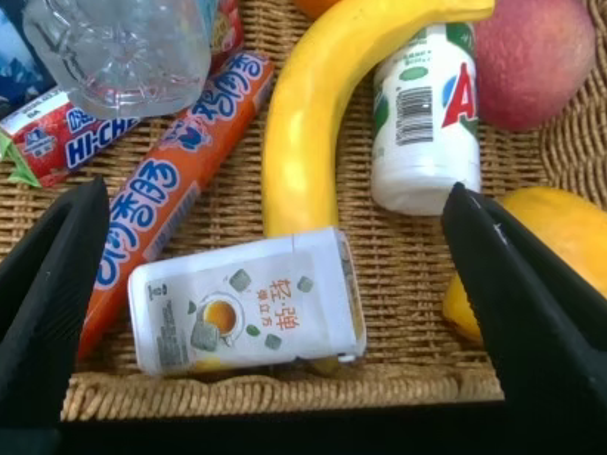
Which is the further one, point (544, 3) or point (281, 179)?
point (544, 3)

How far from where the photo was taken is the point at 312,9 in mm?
258

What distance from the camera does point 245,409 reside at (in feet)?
0.500

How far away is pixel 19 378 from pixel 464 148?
20.9cm

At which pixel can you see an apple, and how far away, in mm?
[533,39], 257 mm

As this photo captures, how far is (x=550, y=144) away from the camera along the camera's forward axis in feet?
1.024

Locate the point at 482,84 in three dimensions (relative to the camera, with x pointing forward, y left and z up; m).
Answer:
(0.274, -0.096, 0.078)

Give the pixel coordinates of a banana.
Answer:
(310,113)

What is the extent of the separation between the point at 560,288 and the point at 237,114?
155 millimetres

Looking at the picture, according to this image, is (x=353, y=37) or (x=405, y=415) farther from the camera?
(x=405, y=415)

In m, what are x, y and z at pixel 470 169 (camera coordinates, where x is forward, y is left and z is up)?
(0.233, -0.076, 0.027)

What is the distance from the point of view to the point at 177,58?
0.166 meters

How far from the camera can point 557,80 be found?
26.2 centimetres

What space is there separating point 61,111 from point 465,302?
201mm

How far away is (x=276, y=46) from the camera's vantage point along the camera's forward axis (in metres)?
0.266

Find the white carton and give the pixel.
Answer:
(244, 306)

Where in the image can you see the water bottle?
(126,16)

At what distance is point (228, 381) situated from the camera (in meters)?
0.155

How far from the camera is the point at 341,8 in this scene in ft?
0.749

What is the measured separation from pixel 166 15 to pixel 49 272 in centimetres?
10.7

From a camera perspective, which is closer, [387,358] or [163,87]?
[163,87]
